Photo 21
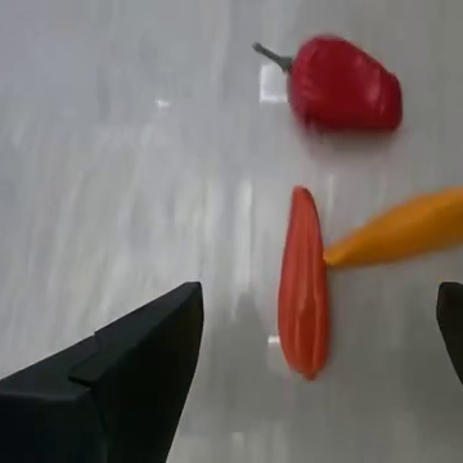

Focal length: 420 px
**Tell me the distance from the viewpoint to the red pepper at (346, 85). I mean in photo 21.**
~12.4 cm

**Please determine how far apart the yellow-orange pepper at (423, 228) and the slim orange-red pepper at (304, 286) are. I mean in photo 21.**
~3.9 cm

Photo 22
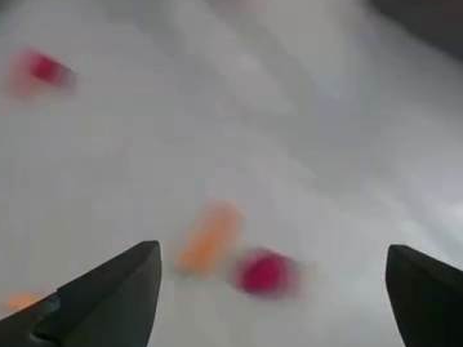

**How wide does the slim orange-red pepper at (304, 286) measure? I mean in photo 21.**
~1.5 cm

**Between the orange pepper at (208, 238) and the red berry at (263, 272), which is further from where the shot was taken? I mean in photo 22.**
The orange pepper

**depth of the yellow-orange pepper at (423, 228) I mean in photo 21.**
~12.3 cm

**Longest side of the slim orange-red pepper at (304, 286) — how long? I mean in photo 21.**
~5.9 cm

